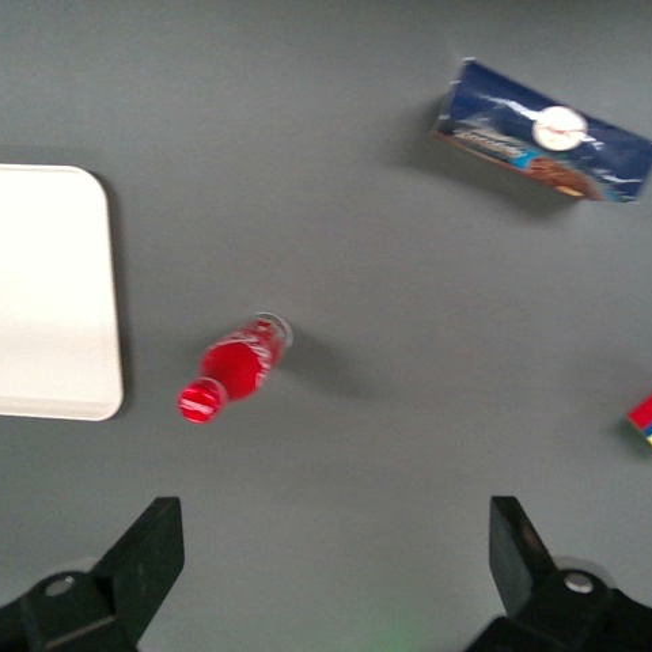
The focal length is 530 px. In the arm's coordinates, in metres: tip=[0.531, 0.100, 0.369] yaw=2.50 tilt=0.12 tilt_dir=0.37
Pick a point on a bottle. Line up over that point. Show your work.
Bottle: at (232, 368)
Going straight down, the gripper lands at: (378, 293)
Gap right in the image ≈ -0.110 m
Gap up in the image ≈ -0.036 m
Image right, in the arm's axes = (cos(yaw), sin(yaw)) = (cos(2.50), sin(2.50)) = (-0.801, 0.598)
Image up, in the arm's axes = (-sin(yaw), cos(yaw)) = (-0.598, -0.801)
Move = gap right * image right + gap up * image up = -0.110 * (-0.801, 0.598) + (-0.036) * (-0.598, -0.801) = (0.110, -0.037) m
New position = tip + move = (0.531, 0.100) + (0.110, -0.037) = (0.641, 0.063) m
Length of the move = sqrt(0.110^2 + (-0.037)^2) = 0.116 m
Lined up already (within 0.02 m)? 0.116 >= 0.02, so no
